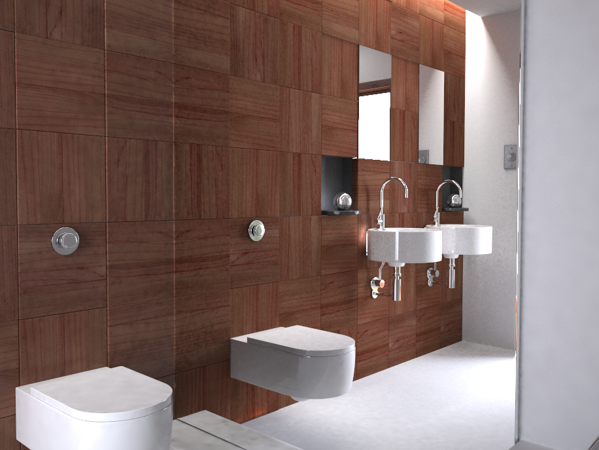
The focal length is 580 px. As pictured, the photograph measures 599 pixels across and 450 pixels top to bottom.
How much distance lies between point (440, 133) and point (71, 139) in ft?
4.26

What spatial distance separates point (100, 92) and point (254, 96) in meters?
0.58

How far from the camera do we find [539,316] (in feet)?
4.57

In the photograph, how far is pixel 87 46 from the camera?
2.10 m

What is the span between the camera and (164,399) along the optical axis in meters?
1.76

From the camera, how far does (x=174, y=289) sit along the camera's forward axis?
2.40 m

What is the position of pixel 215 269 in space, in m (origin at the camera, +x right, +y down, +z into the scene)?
(-0.32, 0.17, 2.21)

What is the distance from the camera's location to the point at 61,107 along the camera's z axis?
6.67 ft

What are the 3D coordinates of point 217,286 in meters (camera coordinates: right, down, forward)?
(-0.31, 0.23, 2.20)

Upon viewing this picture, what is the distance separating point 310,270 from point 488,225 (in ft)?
2.05

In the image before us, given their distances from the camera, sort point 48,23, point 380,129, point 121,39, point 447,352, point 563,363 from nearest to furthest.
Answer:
1. point 563,363
2. point 447,352
3. point 380,129
4. point 48,23
5. point 121,39

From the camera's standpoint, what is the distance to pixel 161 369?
236 cm

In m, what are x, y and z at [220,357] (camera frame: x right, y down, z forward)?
(-0.30, 0.50, 2.20)

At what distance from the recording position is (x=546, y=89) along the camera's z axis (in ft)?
4.48

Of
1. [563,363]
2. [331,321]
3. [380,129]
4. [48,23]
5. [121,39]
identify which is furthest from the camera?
[121,39]

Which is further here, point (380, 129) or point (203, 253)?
point (203, 253)

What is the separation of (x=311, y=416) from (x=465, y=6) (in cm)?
131

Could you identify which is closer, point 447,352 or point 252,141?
point 447,352

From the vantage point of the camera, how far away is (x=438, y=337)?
1.56m

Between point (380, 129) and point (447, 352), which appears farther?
point (380, 129)

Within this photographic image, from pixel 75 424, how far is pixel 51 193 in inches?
31.1

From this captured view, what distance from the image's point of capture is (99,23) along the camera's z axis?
212cm

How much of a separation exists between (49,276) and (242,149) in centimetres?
80
